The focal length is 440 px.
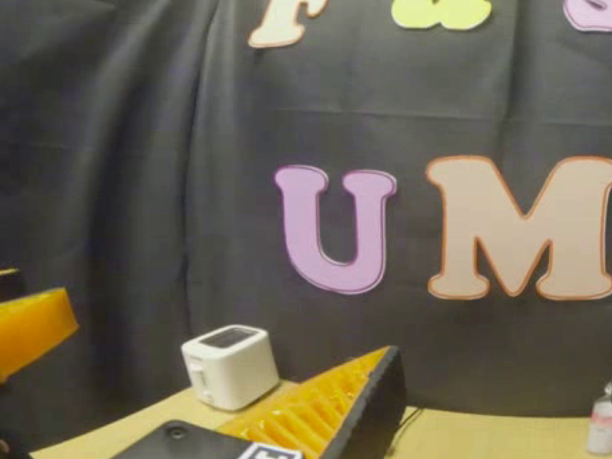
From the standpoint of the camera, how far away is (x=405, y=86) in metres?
0.837

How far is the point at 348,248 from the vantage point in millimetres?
919

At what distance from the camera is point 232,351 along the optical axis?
871mm

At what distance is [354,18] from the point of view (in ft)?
2.958

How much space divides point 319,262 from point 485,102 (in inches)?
20.53

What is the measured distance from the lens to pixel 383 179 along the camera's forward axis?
864 millimetres

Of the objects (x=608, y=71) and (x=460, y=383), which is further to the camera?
(x=460, y=383)

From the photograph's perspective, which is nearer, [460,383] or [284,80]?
[460,383]

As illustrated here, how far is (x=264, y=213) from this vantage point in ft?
3.300

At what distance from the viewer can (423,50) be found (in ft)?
2.680

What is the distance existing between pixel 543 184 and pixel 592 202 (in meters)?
0.106

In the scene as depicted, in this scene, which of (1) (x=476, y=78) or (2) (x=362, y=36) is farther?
(2) (x=362, y=36)

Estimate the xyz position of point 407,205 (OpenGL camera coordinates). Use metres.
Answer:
(0.205, 0.055, -0.849)

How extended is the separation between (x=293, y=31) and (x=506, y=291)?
847 mm

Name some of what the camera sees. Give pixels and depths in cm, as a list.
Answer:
- wooden table (513, 458): 66.5 cm
- small bottle (604, 428): 57.6 cm
- white boxy appliance (229, 364): 84.9 cm

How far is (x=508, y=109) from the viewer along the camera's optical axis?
28.98 inches

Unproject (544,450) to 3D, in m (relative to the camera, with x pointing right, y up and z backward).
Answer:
(0.396, -0.525, -0.666)

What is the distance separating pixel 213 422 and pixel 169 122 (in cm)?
79.6
